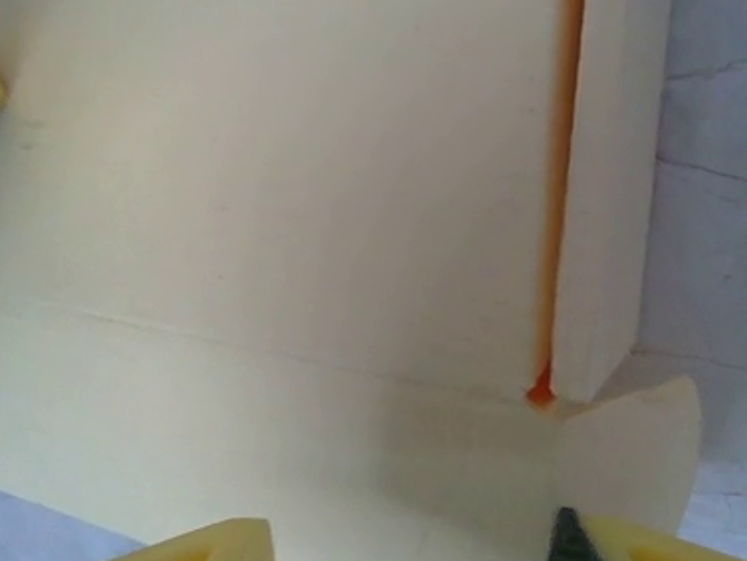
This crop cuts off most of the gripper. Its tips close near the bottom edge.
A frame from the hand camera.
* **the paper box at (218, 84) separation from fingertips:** 6.6 centimetres
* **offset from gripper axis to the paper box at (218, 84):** 2.7 centimetres to the left, 4.8 centimetres up
